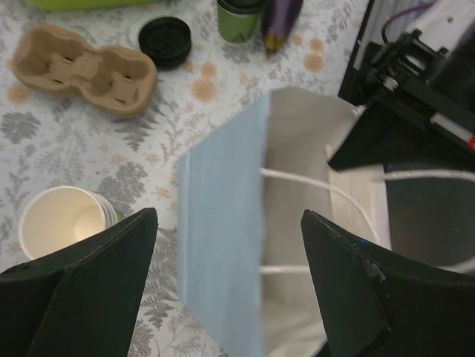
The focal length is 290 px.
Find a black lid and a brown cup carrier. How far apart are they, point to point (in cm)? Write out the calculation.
Black lid: at (165, 36), depth ≈ 51.5 cm
Brown cup carrier: at (55, 62), depth ≈ 48.7 cm
Difference in the image plane ≈ 19.0 cm
Depth difference = 51.5 − 48.7 = 2.8 cm
Distance = √(difference in the image plane² + depth difference²) = √(19.0² + 2.8²) = 19.2 cm
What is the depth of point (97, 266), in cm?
8.5
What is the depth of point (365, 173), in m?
0.280
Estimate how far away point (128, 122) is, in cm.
50.3
